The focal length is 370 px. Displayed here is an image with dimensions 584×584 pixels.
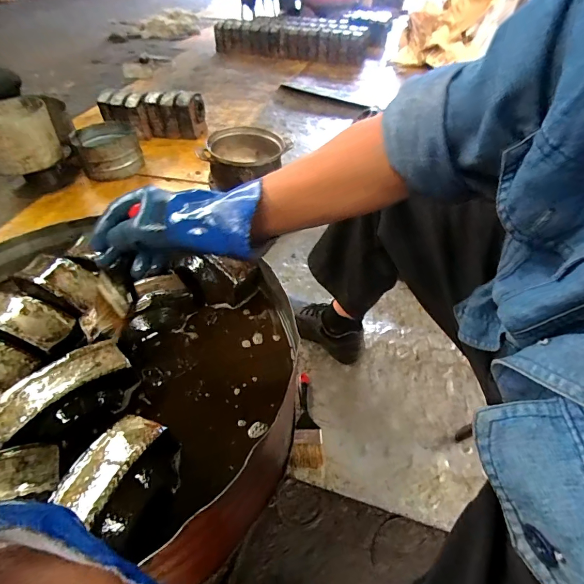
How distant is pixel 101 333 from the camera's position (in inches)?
20.20

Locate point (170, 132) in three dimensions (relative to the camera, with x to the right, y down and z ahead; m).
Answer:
(-0.644, -0.851, 1.941)

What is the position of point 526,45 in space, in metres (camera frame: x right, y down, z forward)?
(0.155, -0.163, 0.242)

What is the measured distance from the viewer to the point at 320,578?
629mm

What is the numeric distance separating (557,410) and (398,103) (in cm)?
28.5

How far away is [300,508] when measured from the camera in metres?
0.694

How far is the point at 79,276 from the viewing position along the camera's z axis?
0.580 meters

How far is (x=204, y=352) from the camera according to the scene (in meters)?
0.552

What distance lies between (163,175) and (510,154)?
1.661 meters

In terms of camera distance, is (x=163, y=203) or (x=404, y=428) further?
(x=404, y=428)

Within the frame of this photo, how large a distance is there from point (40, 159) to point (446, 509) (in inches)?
71.12

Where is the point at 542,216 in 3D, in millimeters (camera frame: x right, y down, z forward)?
(166, -50, 242)

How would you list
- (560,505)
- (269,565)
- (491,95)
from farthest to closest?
(269,565) > (491,95) > (560,505)

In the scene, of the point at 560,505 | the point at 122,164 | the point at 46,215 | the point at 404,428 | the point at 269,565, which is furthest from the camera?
the point at 122,164

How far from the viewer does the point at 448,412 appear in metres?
0.845

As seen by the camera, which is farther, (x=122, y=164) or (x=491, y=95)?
(x=122, y=164)

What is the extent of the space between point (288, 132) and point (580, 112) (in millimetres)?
2000

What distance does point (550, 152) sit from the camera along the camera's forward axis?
22.0 cm

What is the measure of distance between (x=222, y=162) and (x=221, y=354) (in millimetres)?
760

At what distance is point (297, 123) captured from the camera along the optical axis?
6.748 feet

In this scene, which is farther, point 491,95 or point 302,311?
point 302,311

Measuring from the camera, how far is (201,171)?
167.3 centimetres

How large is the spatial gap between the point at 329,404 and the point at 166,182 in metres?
1.264
